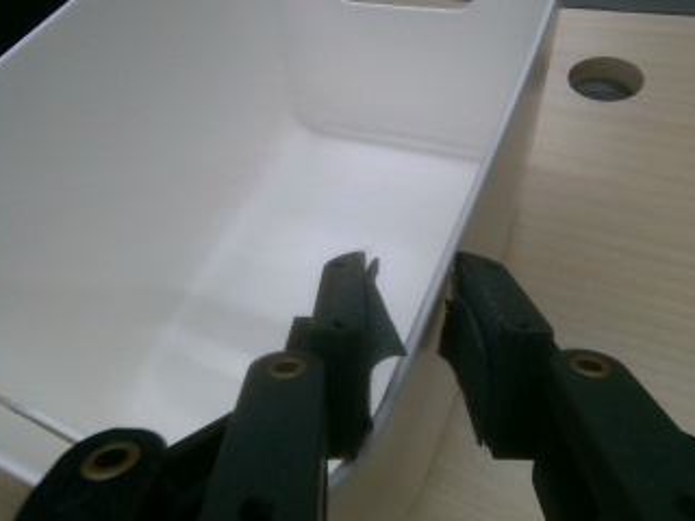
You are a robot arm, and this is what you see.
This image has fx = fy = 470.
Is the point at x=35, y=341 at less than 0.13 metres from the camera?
No.
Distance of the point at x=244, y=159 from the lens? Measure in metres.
Roughly 0.29 metres.
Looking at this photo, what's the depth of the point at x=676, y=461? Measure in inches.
Looks like 2 inches.
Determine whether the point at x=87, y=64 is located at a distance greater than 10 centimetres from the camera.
Yes.
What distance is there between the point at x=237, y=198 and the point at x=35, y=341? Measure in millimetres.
Roughly 127 millimetres in a straight line.
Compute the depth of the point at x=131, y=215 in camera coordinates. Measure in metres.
Looks like 0.24 metres.
